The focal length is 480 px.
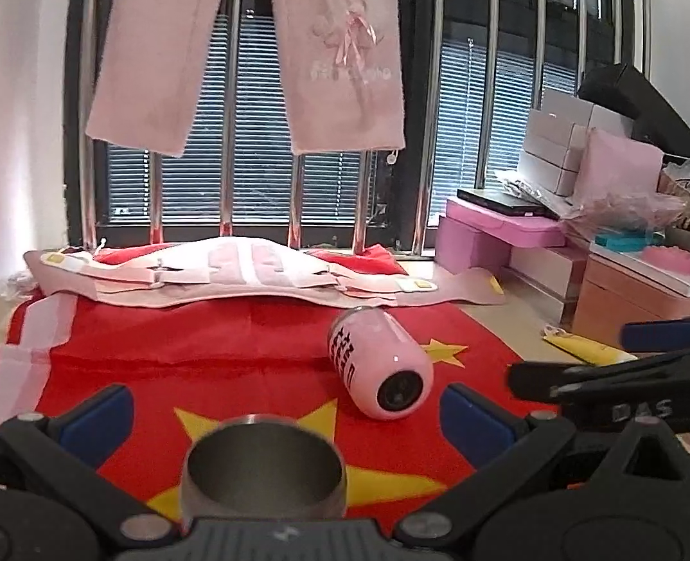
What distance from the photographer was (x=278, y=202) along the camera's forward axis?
940 millimetres

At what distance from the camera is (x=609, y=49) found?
3.265 feet

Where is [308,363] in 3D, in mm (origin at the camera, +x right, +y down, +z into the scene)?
(-41, 95, 541)

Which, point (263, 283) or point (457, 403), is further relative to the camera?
point (263, 283)

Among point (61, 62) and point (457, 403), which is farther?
point (61, 62)

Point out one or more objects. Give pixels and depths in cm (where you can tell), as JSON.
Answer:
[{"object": "blue steel-rimmed cup", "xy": [264, 471]}, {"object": "red flag cloth", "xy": [227, 355], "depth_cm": 51.6}, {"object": "folded pink-and-white garment", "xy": [240, 272], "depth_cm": 73.5}, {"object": "pink cup", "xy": [380, 371], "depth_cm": 42.2}]

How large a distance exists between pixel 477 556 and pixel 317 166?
0.961 meters

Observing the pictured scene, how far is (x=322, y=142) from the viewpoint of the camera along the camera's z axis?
0.774 metres

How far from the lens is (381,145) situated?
810 mm

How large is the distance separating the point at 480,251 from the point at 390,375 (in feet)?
1.695

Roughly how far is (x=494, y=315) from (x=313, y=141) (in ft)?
1.340

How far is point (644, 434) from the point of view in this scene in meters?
0.083

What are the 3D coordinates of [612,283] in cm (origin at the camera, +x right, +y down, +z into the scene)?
(37.5, 0.5, 59.4)

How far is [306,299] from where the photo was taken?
0.672 meters

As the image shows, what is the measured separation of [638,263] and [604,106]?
0.494m

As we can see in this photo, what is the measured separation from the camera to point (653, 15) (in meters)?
1.000

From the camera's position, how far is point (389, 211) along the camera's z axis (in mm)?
1048

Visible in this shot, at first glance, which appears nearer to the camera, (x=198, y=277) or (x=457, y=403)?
(x=457, y=403)
